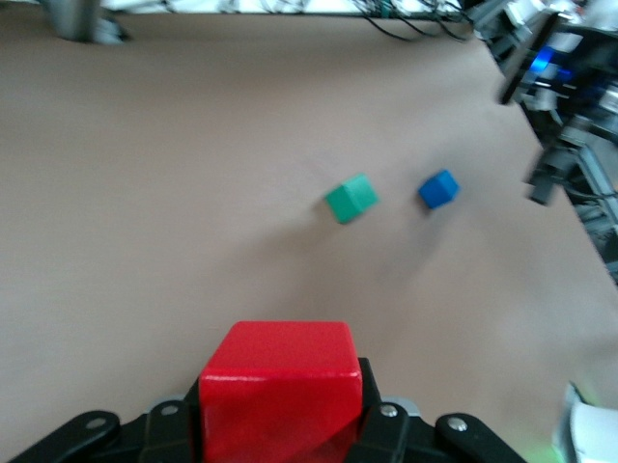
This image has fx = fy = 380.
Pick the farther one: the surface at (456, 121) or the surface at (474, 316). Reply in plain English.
It's the surface at (456, 121).
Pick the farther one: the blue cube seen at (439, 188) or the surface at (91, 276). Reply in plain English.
It's the blue cube seen at (439, 188).
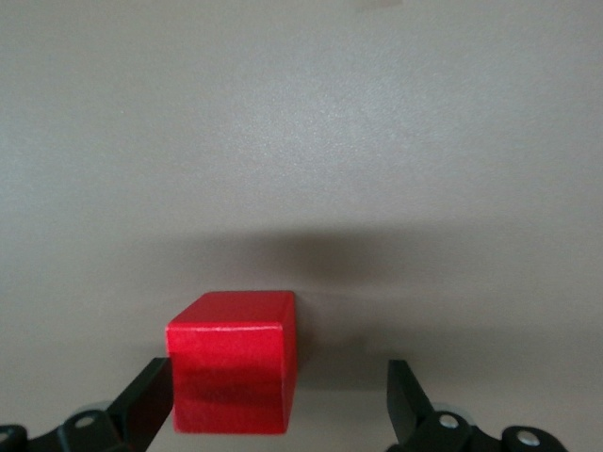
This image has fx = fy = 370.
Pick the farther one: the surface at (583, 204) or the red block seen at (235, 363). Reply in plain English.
It's the surface at (583, 204).
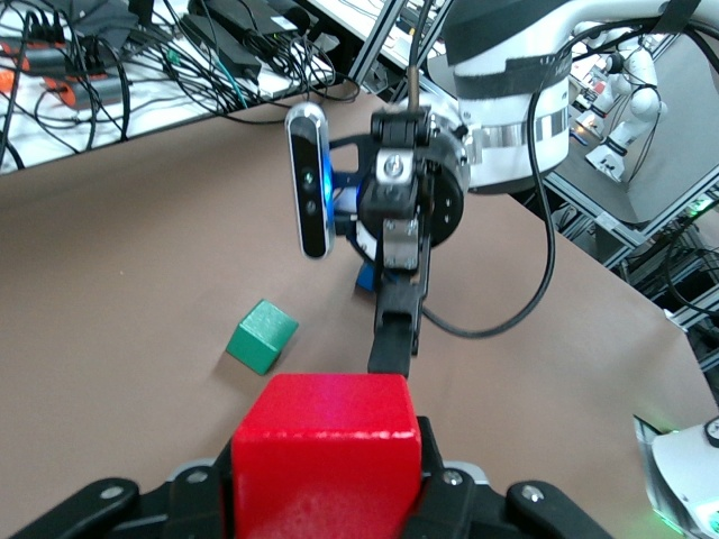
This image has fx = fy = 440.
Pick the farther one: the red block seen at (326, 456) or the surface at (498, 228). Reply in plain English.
It's the surface at (498, 228).
